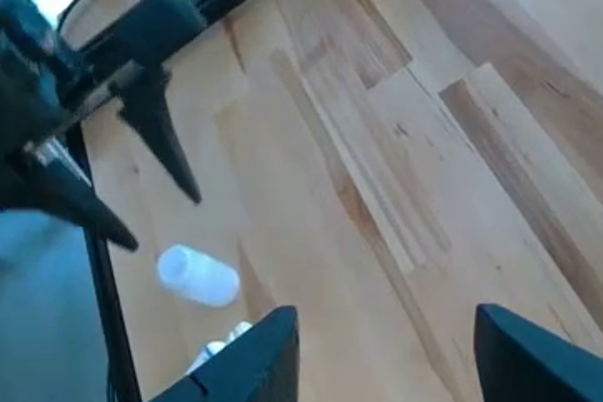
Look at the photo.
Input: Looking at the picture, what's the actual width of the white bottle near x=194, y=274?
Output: 3.2 cm
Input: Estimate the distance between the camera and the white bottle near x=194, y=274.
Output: 36.8 cm
